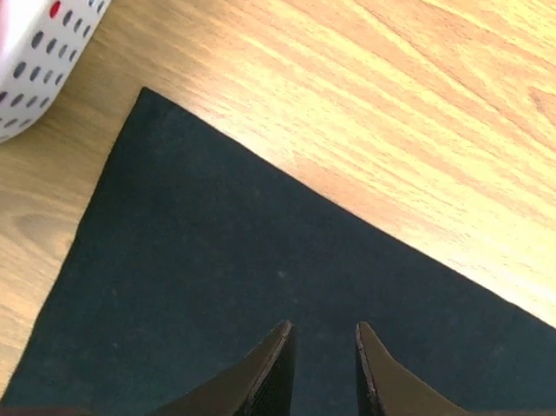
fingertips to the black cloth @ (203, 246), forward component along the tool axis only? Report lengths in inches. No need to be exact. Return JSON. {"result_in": 3}
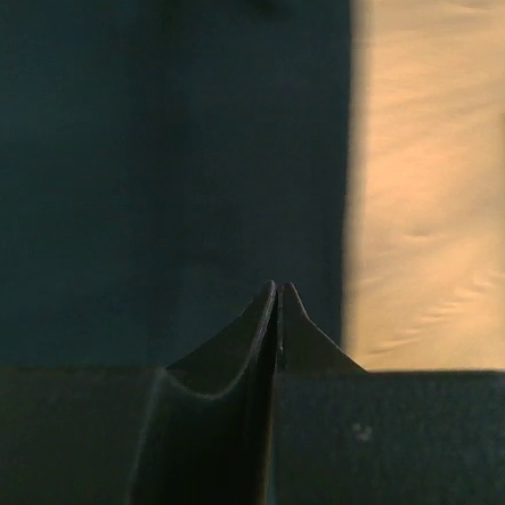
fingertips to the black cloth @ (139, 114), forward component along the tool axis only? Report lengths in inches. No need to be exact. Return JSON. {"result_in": 4}
